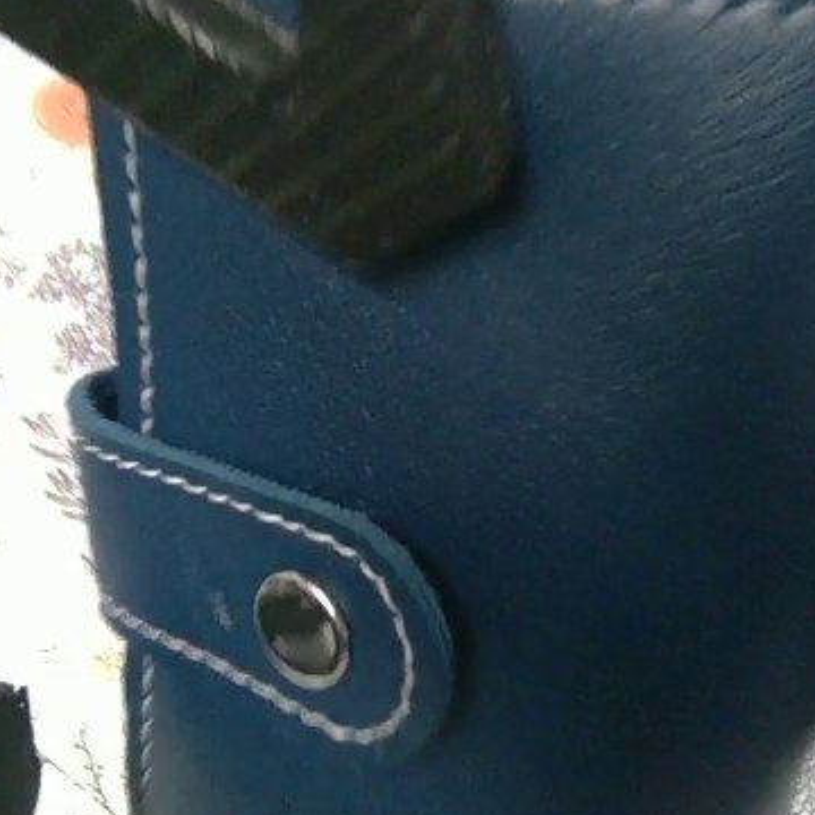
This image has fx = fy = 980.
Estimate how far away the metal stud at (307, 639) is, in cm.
8.6
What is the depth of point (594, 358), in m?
0.068
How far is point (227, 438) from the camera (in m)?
0.081
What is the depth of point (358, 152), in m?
0.066
